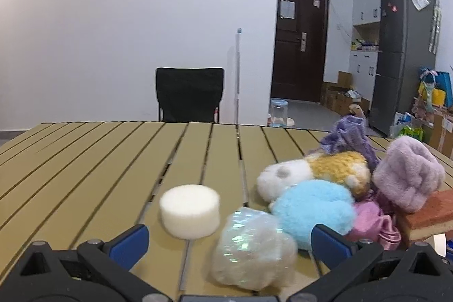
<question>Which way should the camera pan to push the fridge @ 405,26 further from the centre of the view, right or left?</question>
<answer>left</answer>
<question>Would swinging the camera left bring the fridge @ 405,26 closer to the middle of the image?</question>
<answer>no</answer>
